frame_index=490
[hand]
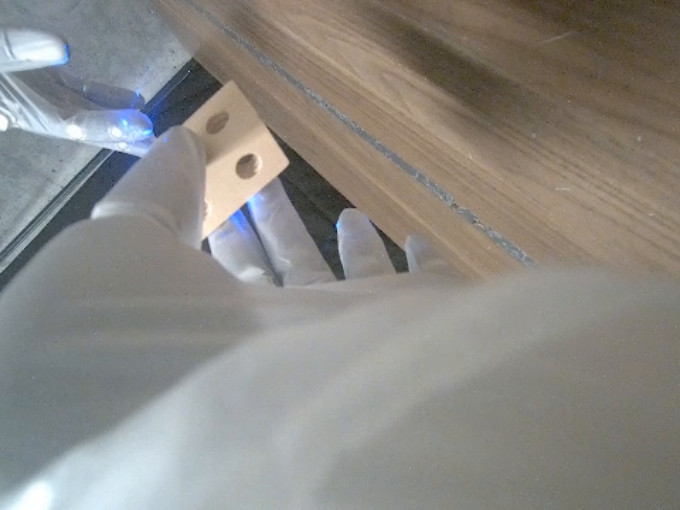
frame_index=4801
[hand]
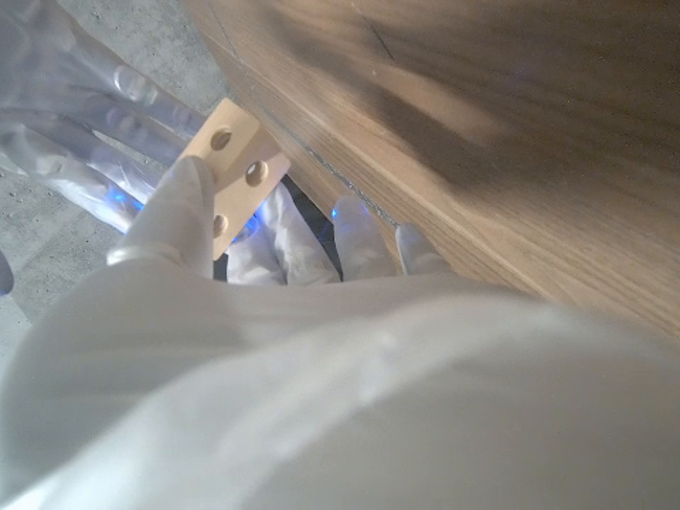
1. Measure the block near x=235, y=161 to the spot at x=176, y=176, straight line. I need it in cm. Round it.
3 centimetres
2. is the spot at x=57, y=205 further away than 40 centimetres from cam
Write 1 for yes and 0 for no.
1
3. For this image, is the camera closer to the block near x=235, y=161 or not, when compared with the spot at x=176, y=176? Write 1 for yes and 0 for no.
0
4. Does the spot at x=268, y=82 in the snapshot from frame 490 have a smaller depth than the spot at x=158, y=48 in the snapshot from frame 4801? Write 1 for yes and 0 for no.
1
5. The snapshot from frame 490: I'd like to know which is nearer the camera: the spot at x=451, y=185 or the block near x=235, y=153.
the block near x=235, y=153
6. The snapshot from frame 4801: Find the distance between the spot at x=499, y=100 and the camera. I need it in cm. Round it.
14 centimetres
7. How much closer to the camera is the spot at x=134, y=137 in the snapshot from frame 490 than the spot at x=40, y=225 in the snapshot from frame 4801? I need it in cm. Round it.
36 centimetres
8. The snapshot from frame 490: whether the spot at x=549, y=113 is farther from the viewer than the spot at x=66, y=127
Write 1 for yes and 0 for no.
0
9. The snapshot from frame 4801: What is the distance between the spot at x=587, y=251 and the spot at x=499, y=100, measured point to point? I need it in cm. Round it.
8 centimetres
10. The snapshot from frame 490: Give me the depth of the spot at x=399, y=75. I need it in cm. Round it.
25 centimetres
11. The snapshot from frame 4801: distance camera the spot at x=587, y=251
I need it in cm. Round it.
16 centimetres
